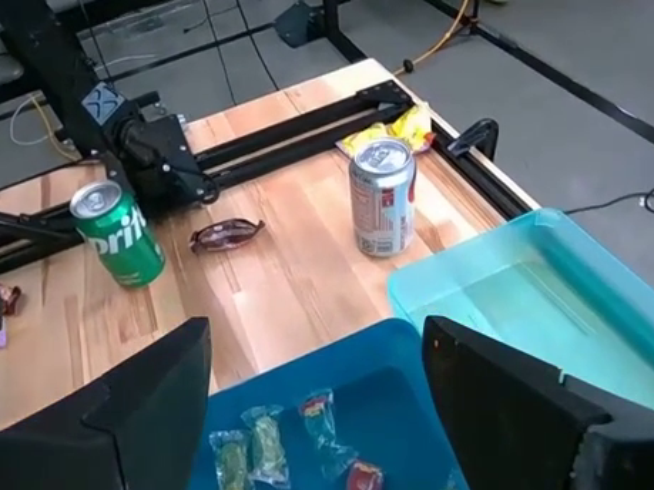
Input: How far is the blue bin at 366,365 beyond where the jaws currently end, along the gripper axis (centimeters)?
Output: approx. 26.7 cm
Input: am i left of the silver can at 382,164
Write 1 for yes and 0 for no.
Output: 1
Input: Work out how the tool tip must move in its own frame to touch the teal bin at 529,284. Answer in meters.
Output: right by 0.241 m, down by 0.134 m, forward by 0.331 m
